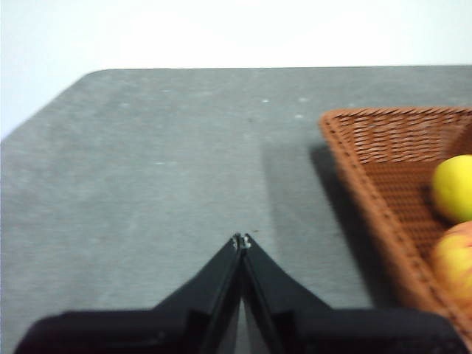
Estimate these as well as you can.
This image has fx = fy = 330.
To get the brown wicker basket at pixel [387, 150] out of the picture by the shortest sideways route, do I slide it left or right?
right
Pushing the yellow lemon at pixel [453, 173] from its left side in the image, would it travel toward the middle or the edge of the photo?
the edge
